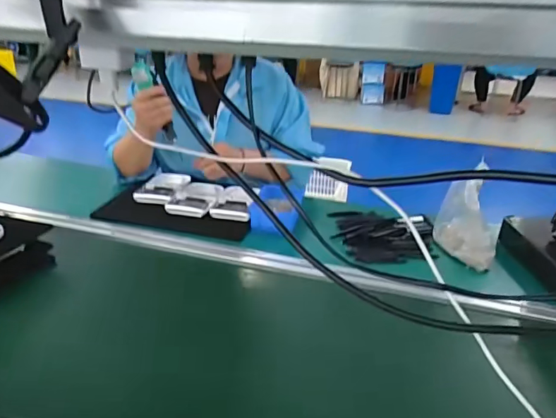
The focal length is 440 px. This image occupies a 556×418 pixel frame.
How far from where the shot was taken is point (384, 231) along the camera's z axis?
0.914 metres

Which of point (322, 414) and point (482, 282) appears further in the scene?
point (482, 282)

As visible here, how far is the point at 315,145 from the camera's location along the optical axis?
1146 mm

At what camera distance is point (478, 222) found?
0.801 meters

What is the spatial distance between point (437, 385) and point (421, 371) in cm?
2.9

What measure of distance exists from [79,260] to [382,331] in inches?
22.18

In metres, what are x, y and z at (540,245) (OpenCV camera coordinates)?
(0.489, 0.068, 0.828)

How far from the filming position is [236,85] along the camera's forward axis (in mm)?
1059

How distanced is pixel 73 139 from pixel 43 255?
0.344m

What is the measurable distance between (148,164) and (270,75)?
374 mm

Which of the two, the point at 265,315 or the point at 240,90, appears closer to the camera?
the point at 265,315

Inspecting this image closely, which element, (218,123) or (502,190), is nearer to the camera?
(502,190)

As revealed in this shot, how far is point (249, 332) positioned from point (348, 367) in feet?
0.597

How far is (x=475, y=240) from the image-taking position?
2.665ft

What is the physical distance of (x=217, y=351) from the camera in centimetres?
78.2

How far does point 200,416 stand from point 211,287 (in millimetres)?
215

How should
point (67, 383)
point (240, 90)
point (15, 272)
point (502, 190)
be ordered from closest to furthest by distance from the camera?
point (67, 383) → point (15, 272) → point (502, 190) → point (240, 90)

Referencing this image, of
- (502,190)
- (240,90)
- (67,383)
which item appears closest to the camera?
(67,383)

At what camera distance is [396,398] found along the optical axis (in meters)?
0.653

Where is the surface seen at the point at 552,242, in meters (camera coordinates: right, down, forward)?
(0.496, 0.060, 0.803)

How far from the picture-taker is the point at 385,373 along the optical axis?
672 mm

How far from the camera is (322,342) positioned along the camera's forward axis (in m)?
0.739

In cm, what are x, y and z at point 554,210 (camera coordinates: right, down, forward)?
(49.5, 0.2, 79.5)
